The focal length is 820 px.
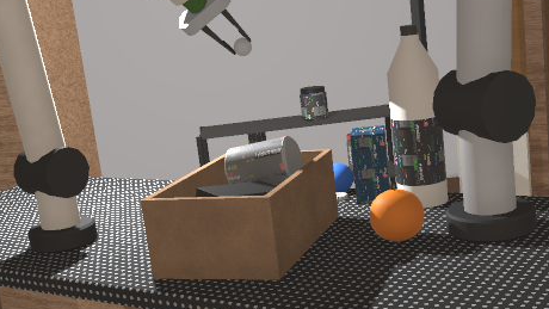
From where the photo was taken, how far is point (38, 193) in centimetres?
141.9

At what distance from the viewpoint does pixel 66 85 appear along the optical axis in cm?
282.0

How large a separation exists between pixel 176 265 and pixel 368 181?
42.8 cm

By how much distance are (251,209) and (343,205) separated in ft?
1.25

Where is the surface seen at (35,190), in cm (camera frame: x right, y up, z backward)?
(-40.8, -6.1, -142.1)

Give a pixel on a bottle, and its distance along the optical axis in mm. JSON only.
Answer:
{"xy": [417, 121], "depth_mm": 1373}

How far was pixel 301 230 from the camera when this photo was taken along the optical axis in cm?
123.5

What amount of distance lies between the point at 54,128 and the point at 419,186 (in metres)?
0.63

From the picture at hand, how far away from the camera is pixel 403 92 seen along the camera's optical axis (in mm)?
1369

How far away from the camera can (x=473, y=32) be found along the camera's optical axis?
1156 millimetres

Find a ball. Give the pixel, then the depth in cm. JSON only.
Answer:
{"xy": [343, 177], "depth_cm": 154.6}

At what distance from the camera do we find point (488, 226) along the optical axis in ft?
3.85

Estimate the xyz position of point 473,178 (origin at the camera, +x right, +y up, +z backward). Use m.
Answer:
(0.295, -0.035, -1.200)

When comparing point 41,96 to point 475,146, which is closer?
point 475,146

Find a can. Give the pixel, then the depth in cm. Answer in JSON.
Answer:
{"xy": [263, 161], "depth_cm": 129.5}

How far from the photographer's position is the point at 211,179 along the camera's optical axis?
4.561 ft

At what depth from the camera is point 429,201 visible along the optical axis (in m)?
1.40

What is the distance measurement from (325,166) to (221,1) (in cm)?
50.5
